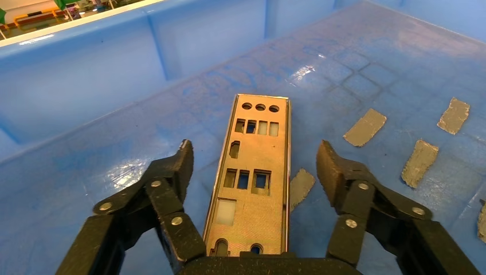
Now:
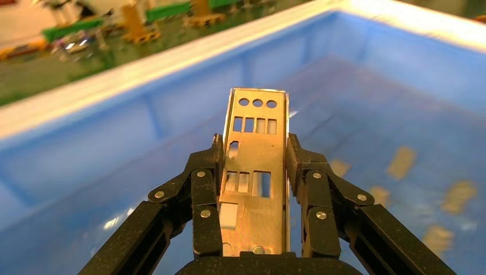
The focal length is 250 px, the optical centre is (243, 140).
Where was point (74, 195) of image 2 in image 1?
[71, 138]
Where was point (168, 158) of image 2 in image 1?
[176, 103]
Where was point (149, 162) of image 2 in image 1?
[155, 106]
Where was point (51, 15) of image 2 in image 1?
out of view
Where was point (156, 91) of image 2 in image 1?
[162, 19]
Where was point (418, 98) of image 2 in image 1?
[475, 45]
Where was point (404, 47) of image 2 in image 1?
out of view
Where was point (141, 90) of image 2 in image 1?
[144, 15]
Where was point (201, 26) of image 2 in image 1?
out of view
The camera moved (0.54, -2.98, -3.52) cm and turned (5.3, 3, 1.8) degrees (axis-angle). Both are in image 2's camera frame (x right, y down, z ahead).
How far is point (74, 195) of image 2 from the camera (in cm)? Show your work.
Same point in image 1: (71, 138)
Lens distortion: small
With the camera's turn undone = (71, 138) rotated by (-5.3, -3, -1.8) degrees = (50, 167)
Shift in y = 167 - 195 = -28 px
Pixels from centre = 167 - 140 = 27 px
Depth = (focal length * move down - pixels from centre * move ahead) / shift = (250 * (-2.98) - 27 * (-3.52)) / (-28) = (-745 - (-95.04)) / (-28) = -649.96 / (-28) = 23.2 cm
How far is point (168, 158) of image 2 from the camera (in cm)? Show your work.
Same point in image 1: (176, 103)
Lens distortion: small
With the camera's turn undone = (176, 103) rotated by (-5.3, -3, -1.8) degrees = (162, 128)
Shift in y = 128 - 158 = -30 px
Pixels from centre = 128 - 140 = -12 px
Depth = (focal length * move down - pixels from centre * move ahead) / shift = (250 * (-2.98) - (-12) * (-3.52)) / (-30) = (-745 - 42.24) / (-30) = -787.24 / (-30) = 26.2 cm
